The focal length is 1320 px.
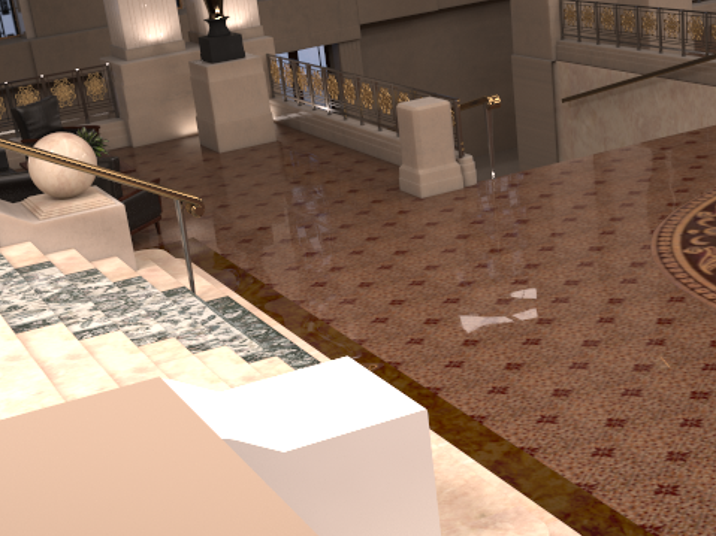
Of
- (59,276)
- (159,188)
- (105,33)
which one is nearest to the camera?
(59,276)

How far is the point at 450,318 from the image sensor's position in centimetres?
905

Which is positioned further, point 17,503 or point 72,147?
point 72,147

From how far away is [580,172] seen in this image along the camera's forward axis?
12.4m

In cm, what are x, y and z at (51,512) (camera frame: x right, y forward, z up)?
(-111, 473, -89)

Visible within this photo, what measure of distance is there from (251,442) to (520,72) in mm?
14448

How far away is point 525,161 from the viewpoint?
19492mm

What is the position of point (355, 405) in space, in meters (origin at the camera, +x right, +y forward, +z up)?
(-0.01, 5.73, -0.60)

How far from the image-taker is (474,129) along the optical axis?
86.9 feet

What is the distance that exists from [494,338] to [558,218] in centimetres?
272

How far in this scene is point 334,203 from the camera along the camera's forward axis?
12.4 meters

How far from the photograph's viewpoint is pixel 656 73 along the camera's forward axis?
1597cm

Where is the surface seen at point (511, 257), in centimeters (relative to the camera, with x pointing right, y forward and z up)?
(118, 1020, 7)

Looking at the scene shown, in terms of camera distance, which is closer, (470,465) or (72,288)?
(470,465)

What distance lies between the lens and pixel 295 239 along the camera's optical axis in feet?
37.5

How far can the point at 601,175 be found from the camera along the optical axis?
40.1 feet

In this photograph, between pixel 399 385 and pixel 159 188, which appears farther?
pixel 159 188

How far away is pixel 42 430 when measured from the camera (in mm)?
5486

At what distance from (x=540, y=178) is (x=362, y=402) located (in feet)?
22.9

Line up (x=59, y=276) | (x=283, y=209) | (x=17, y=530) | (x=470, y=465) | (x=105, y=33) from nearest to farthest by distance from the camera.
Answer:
1. (x=17, y=530)
2. (x=470, y=465)
3. (x=59, y=276)
4. (x=283, y=209)
5. (x=105, y=33)

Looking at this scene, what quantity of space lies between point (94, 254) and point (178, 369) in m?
3.00

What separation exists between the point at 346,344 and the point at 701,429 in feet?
8.89

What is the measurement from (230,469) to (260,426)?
0.75 meters
